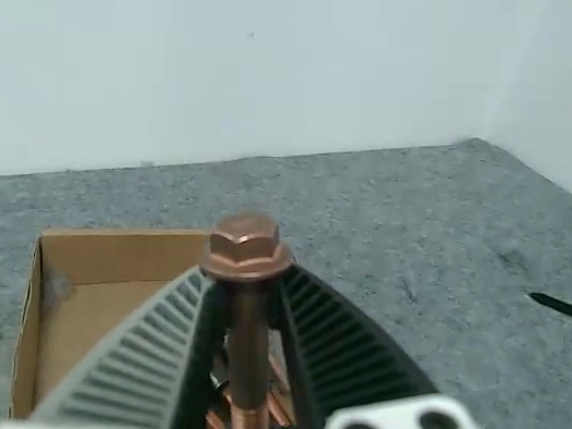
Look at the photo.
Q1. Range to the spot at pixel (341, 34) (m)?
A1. 0.512m.

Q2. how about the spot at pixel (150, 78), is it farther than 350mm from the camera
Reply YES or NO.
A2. YES.

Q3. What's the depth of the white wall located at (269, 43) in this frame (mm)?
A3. 483mm.

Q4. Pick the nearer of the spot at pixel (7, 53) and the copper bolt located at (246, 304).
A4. The copper bolt located at (246, 304).

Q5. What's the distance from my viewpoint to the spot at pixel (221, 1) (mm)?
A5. 435mm.

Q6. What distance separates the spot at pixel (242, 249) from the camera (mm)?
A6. 109mm.

